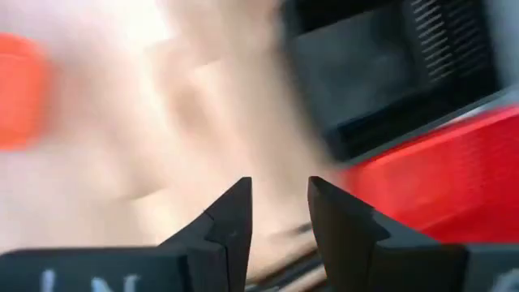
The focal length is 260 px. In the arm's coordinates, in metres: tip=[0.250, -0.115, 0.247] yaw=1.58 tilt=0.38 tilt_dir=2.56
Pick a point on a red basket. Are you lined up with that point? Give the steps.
Red basket: pixel (440, 182)
Going straight down, the gripper lands at: (226, 152)
Gap right in the picture ≈ 0.315 m
Gap up in the picture ≈ -0.047 m
Picture right, in the arm's axes = (cos(yaw), sin(yaw)) = (cos(1.58), sin(1.58)) = (-0.009, 1.000)
Picture up, in the arm's axes = (-sin(yaw), cos(yaw)) = (-1.000, -0.009)
Move = gap right * picture right + gap up * picture up = 0.315 * (-0.009, 1.000) + (-0.047) * (-1.000, -0.009) = (0.044, 0.315) m
Target = tip + move = (0.250, -0.115) + (0.044, 0.315) = (0.294, 0.200) m
Distance to move = sqrt(0.044^2 + 0.315^2) = 0.318 m
Lined up (within 0.02 m)? 0.318 >= 0.02, so no
